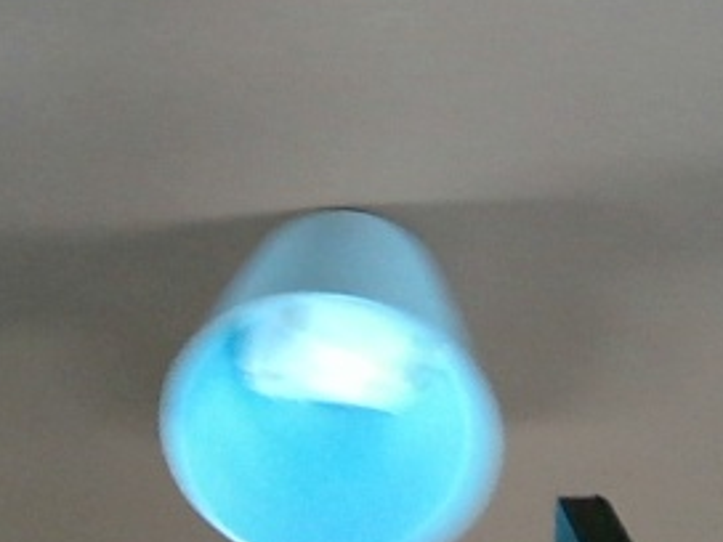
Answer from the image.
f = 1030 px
Range to pixel column 235, row 386? A rough figure will do. Tell me briefly.
=> Roughly 11 inches from the viewpoint.
Calculate the distance from pixel column 684, row 290 to pixel column 357, row 344. A rough figure will do. Tell me briefly.
=> roughly 4 inches
As seen in the photo, which lies farther from the camera: pixel column 612, row 447 or pixel column 357, row 344? Tell me briefly.
=> That's pixel column 612, row 447.
What's the z-distance of pixel column 264, row 442 from the camera? A rough figure will do. Tell me briefly.
=> That's 11 inches.
